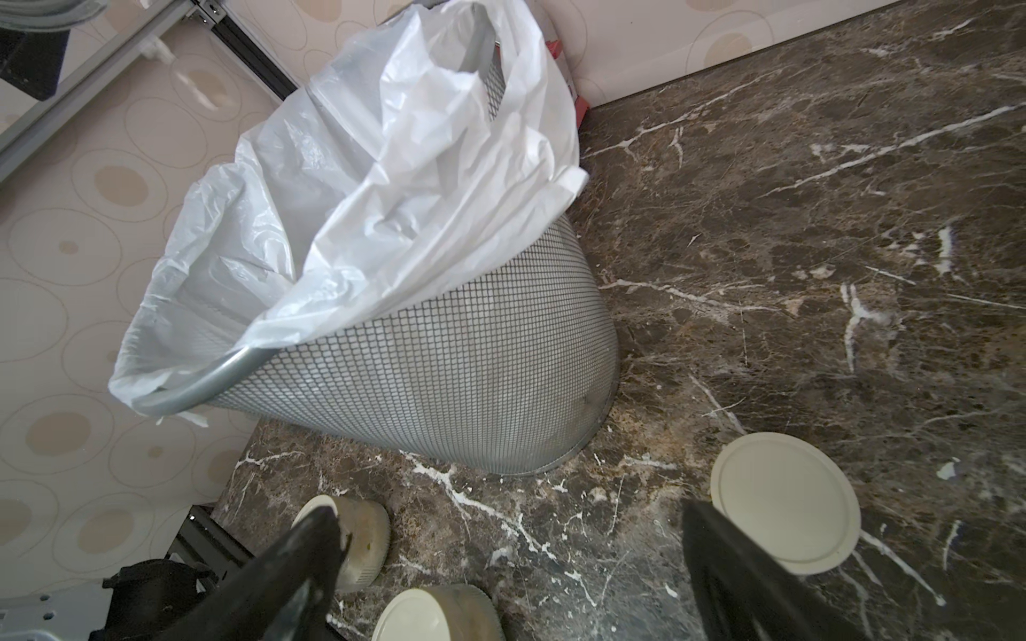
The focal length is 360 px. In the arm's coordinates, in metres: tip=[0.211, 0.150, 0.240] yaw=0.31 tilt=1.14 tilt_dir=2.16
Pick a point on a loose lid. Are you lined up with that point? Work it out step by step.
Loose lid: at (787, 501)
Spot straight below the gripper: (676, 563)
Offset right in the picture ≈ 0.079 m
Offset up in the picture ≈ 0.030 m
Picture right, in the arm's axes = (cos(yaw), sin(yaw)) = (cos(0.31), sin(0.31)) = (0.952, 0.305)
Picture up, in the arm's axes = (-sin(yaw), cos(yaw)) = (-0.305, 0.952)
Move = offset right · picture right + offset up · picture up = 0.079 · (0.952, 0.305) + 0.030 · (-0.305, 0.952) = (0.066, 0.053) m
Goal = tip + move = (0.211, 0.150) + (0.066, 0.053) = (0.277, 0.203) m
Distance to move = √(0.066² + 0.053²) = 0.085 m
Lined up (within 0.02 m)? 0.085 ≥ 0.02, so no
